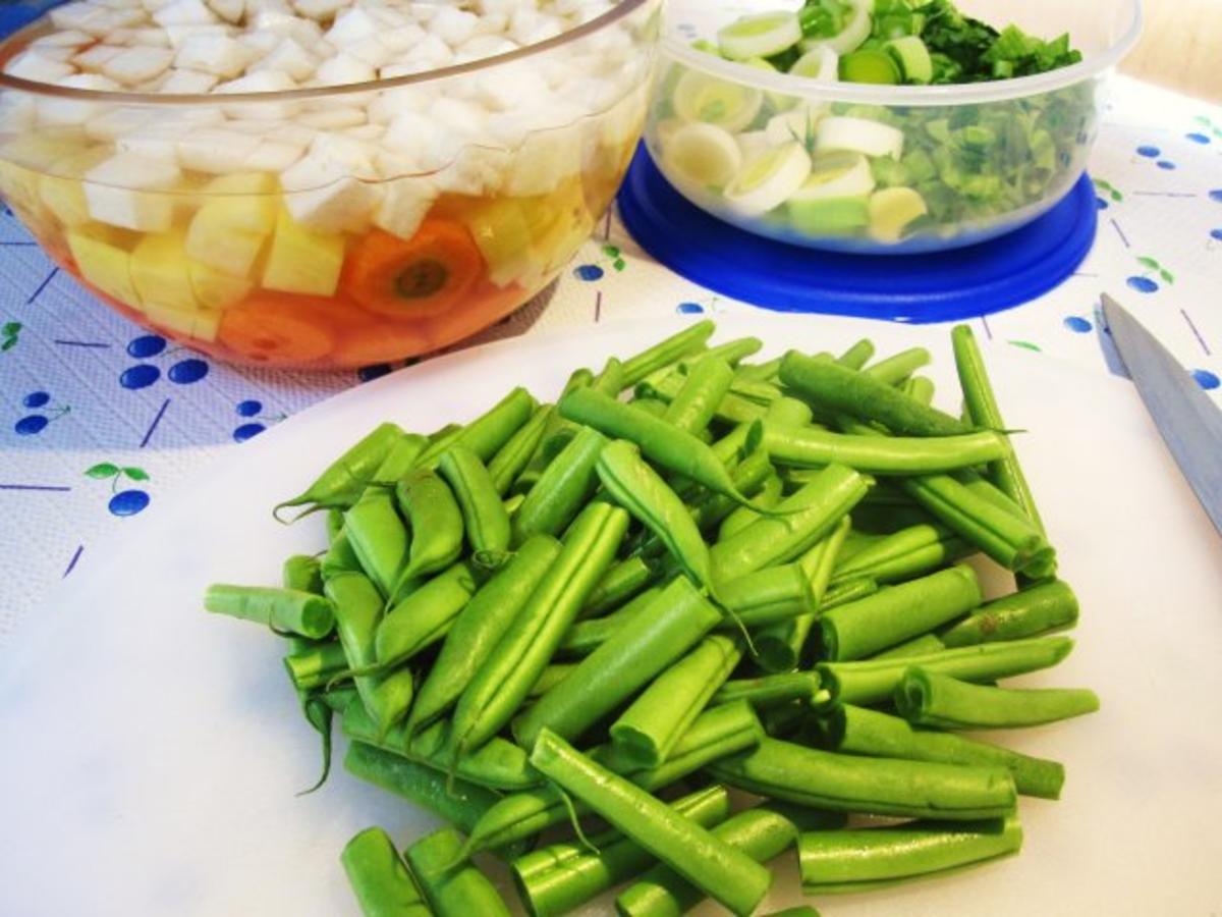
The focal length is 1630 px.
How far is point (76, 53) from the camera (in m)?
0.400
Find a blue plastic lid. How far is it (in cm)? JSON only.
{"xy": [857, 274], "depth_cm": 46.6}
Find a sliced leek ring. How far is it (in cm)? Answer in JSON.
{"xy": [715, 100], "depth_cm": 46.4}
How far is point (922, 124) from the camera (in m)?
0.446
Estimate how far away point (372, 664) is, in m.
0.311
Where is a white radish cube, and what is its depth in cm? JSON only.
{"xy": [328, 196], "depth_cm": 36.3}
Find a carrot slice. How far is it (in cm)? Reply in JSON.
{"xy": [413, 270], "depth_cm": 38.6}
